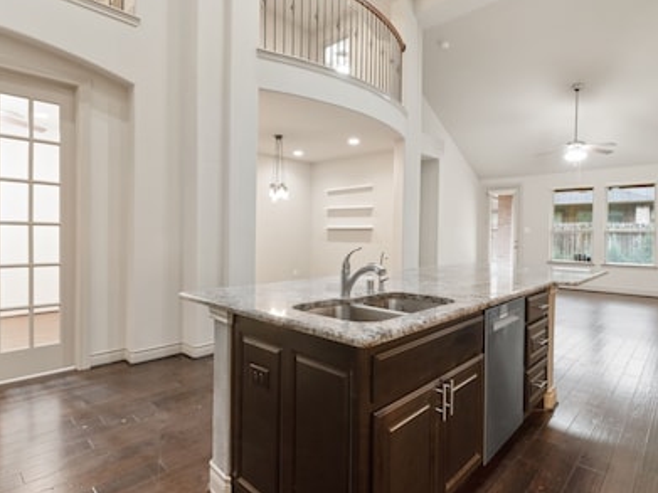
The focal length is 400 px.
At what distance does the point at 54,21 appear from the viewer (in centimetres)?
314

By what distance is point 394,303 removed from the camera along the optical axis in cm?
220

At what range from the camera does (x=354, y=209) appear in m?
7.46

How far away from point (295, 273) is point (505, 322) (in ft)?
20.3

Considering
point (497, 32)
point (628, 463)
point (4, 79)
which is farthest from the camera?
point (497, 32)

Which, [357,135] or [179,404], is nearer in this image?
[179,404]

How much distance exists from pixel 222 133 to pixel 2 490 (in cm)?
296

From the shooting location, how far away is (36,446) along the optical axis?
92.0 inches

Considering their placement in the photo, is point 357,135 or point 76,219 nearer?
point 76,219

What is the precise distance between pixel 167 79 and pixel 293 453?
3.54 metres

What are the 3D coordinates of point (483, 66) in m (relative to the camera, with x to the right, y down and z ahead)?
(2.53, -2.94, 6.38)

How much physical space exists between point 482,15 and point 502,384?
557 cm

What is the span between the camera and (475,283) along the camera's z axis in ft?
8.12

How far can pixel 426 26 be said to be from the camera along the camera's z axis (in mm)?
6206

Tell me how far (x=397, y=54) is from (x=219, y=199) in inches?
151

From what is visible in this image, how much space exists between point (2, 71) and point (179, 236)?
1.83 meters

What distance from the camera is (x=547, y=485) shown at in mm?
2014

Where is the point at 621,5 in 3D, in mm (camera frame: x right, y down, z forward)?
(3707, -3047, 4890)

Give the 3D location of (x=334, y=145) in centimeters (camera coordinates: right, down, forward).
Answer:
(10, -168, 657)

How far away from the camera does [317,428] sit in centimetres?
144

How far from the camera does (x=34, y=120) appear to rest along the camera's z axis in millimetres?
3308

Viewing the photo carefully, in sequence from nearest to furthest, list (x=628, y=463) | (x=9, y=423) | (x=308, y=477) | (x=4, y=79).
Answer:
(x=308, y=477) < (x=628, y=463) < (x=9, y=423) < (x=4, y=79)

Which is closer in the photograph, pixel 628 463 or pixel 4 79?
pixel 628 463
